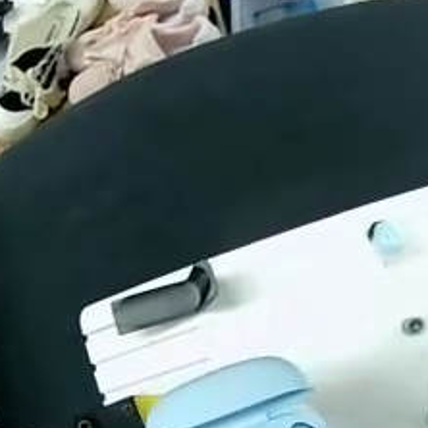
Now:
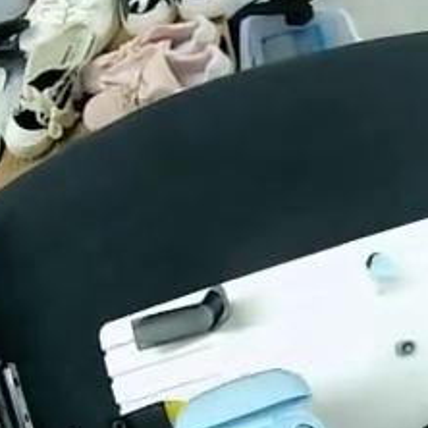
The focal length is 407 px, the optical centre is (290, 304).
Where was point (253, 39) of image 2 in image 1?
[245, 13]
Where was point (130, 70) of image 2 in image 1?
[115, 45]
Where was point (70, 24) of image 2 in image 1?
[54, 2]
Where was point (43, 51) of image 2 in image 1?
[26, 31]
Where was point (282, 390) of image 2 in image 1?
[274, 384]
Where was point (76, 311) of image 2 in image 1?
[56, 294]
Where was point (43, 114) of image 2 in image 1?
[27, 95]
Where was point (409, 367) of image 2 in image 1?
[418, 346]
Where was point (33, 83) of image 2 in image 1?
[16, 64]
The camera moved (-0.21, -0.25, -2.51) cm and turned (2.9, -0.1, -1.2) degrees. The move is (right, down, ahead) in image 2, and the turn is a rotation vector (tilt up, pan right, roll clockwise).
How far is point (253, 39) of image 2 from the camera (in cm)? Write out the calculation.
In image 1: (245, 13)
Lens distortion: too large to triangulate
Depth: about 95.7 cm
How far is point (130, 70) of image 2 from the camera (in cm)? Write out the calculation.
In image 1: (115, 45)
Lens distortion: too large to triangulate
Depth: about 51.8 cm
